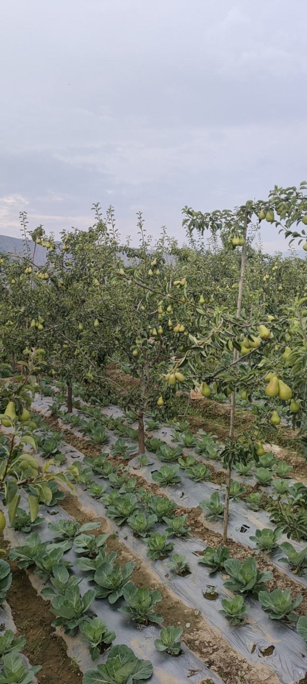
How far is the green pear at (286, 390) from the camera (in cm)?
182.6
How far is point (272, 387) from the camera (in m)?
1.847
